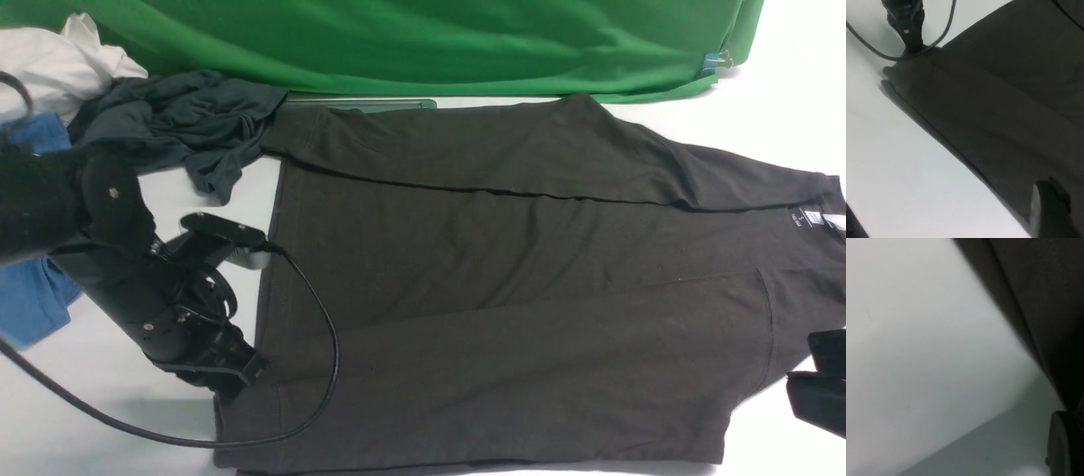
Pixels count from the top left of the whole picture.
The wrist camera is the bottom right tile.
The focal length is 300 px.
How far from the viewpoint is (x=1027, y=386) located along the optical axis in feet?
0.47

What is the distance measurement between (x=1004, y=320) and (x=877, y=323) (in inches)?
2.16

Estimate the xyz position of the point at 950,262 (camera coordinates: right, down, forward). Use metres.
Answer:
(-0.006, -0.038, 0.122)

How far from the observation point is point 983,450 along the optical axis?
0.500 feet

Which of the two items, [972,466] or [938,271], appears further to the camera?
[972,466]

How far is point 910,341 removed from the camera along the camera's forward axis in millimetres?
130

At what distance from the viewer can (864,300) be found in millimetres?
122

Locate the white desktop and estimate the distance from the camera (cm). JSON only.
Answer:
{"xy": [868, 354], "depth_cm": 12.9}

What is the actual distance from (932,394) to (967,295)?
4.8 centimetres

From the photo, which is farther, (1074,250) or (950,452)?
(950,452)

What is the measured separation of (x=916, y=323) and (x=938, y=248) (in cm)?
3.2

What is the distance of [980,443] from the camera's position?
15.1 cm

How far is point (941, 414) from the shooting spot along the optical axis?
143mm

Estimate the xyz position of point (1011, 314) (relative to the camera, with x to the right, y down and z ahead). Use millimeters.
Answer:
(20, -19, 132)

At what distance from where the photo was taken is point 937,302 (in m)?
0.13

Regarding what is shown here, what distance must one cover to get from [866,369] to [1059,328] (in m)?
0.09

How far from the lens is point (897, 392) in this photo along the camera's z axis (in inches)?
5.37
